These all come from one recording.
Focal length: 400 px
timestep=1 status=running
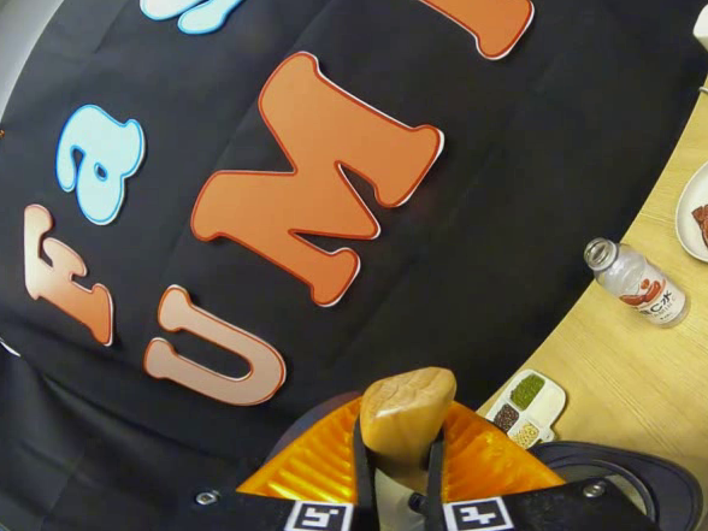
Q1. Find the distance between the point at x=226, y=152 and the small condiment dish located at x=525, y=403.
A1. around 69.1 cm

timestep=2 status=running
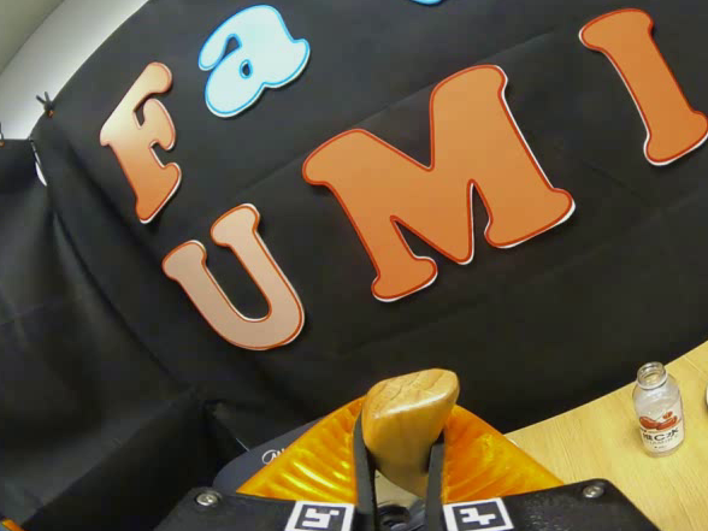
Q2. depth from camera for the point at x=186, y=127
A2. around 67.1 cm

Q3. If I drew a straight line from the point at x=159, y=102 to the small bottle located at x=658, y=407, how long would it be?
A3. around 103.6 cm

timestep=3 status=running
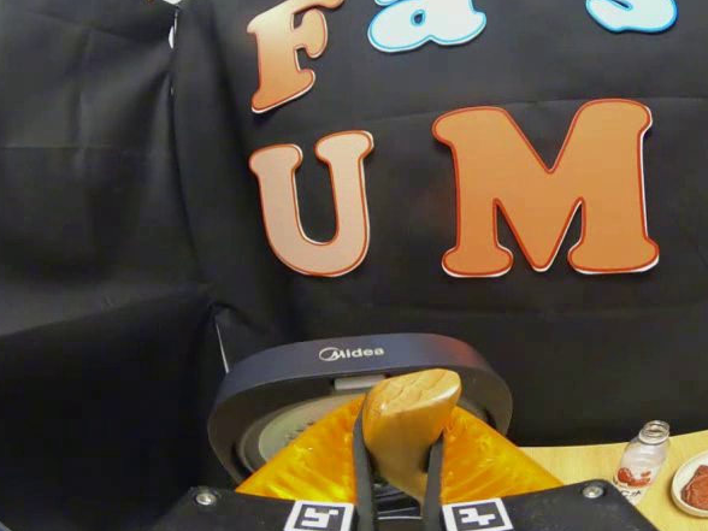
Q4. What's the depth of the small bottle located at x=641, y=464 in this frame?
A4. around 31.0 cm

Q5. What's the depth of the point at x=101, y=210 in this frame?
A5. around 70.5 cm

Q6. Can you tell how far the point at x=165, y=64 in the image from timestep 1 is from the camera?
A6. around 52.1 cm

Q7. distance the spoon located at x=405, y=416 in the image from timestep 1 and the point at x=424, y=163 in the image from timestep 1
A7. around 53.0 cm

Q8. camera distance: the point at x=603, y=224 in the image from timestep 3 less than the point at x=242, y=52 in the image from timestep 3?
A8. yes

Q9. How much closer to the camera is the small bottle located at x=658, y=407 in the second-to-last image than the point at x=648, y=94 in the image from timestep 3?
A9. 9.4 cm

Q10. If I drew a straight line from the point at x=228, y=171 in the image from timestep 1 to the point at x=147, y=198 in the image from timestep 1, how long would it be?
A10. around 17.6 cm

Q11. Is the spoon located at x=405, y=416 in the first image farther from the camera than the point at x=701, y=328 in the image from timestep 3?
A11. no

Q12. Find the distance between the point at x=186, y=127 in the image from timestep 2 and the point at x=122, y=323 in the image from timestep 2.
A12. around 57.7 cm

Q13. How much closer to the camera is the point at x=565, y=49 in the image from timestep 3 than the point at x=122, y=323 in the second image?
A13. 38.4 cm

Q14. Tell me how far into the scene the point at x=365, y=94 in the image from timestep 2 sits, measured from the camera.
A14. around 56.0 cm

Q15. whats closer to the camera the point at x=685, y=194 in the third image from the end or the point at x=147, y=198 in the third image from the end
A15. the point at x=685, y=194 in the third image from the end

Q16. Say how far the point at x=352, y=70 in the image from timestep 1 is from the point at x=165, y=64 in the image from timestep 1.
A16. around 33.4 cm

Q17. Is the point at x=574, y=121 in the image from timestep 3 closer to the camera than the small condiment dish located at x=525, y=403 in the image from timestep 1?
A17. yes

